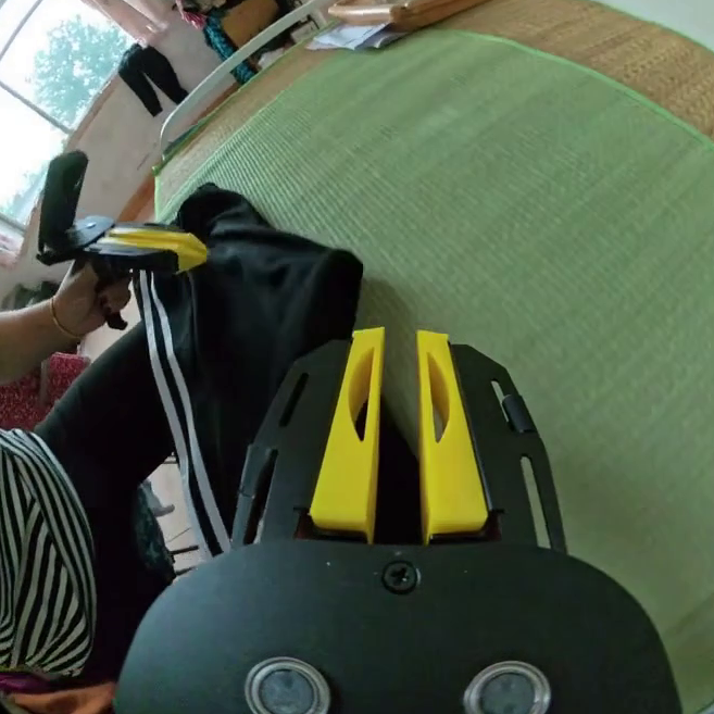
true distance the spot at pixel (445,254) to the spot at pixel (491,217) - 5.1cm.
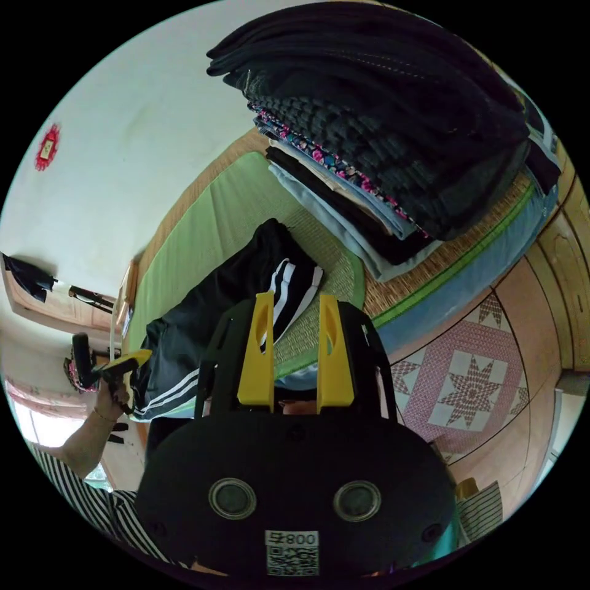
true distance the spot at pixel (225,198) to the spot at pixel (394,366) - 84.8cm.
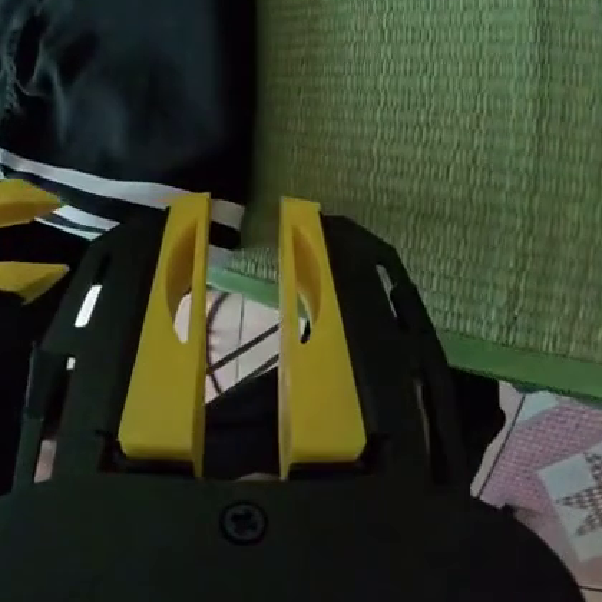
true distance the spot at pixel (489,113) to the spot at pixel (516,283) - 6.6cm.
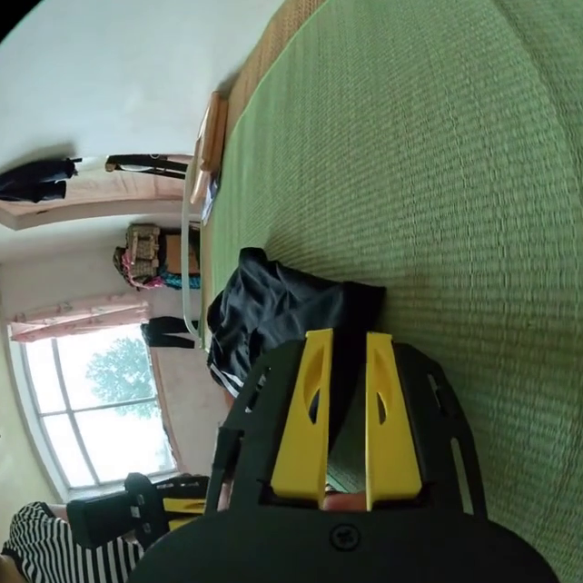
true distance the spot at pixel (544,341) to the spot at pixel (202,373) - 328.4cm.
